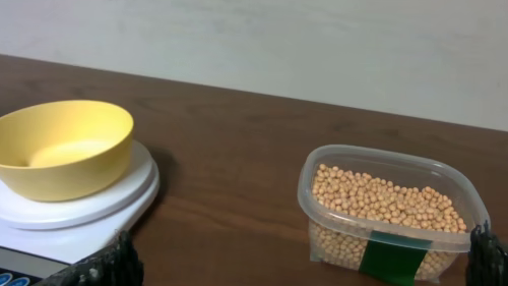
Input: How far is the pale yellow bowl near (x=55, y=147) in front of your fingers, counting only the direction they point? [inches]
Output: Ignoring sideways offset, the pale yellow bowl near (x=55, y=147) is ahead of the fingertips along the gripper's pointing direction by 8.5 in.
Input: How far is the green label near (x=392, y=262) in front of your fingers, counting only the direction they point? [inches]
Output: Ignoring sideways offset, the green label near (x=392, y=262) is ahead of the fingertips along the gripper's pointing direction by 5.2 in.
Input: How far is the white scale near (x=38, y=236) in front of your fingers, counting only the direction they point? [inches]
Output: Ignoring sideways offset, the white scale near (x=38, y=236) is ahead of the fingertips along the gripper's pointing direction by 5.3 in.
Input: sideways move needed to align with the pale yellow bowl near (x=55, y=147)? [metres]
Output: To line the gripper up with the pale yellow bowl near (x=55, y=147), it needs to move 0.236 m left.
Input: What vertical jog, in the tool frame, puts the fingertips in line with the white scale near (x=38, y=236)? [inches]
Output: The up/down offset of the white scale near (x=38, y=236) from the tool axis, in the gripper frame, is 3.9 in down.
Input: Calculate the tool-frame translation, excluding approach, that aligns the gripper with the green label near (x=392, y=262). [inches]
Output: In the gripper frame, pointing the fingers straight at the green label near (x=392, y=262) calls for a shift of 3.0 in right and 4.8 in down.
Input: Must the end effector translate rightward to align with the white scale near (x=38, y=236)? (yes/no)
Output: no
